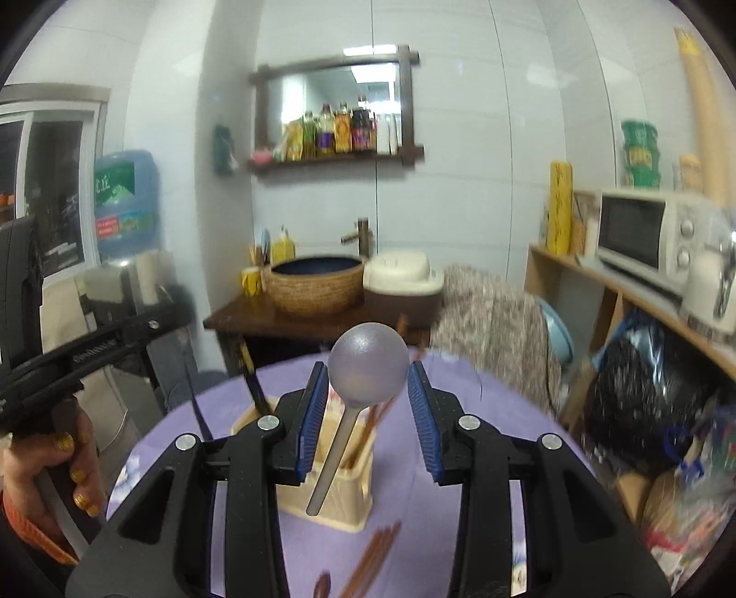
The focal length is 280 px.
1. Is the separation between the grey spoon @ 368,366 and the camera under 0.3 meters?
yes
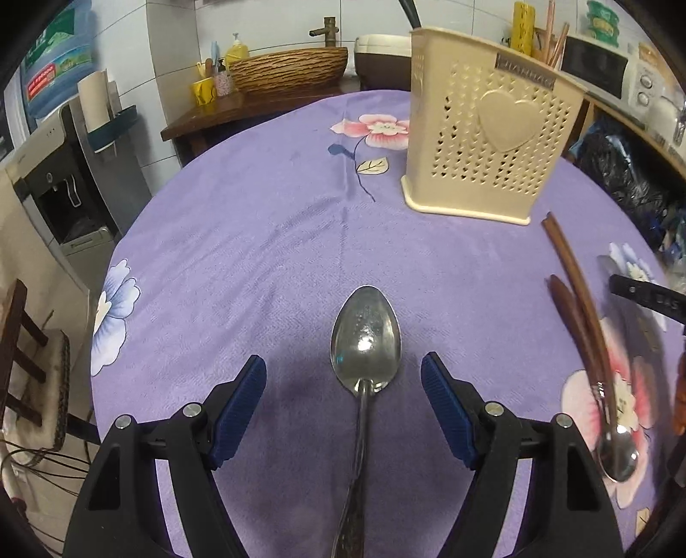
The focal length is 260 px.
2. Is the separation between the purple flowered tablecloth @ 257,241 and the camera under 0.1 meters?
no
